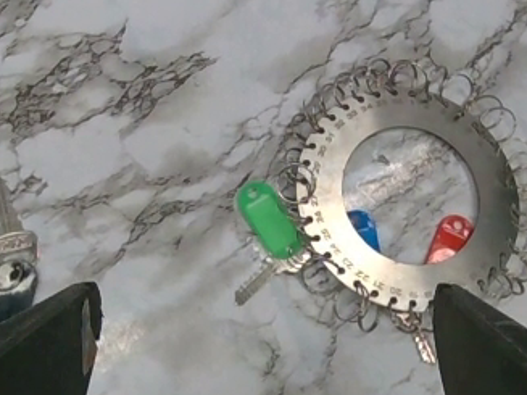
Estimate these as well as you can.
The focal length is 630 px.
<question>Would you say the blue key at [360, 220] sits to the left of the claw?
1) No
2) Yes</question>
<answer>1)</answer>
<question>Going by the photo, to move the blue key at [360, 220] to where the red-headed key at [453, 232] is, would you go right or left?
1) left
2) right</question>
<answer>2)</answer>
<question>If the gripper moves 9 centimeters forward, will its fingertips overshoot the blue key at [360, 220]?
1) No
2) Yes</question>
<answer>1)</answer>
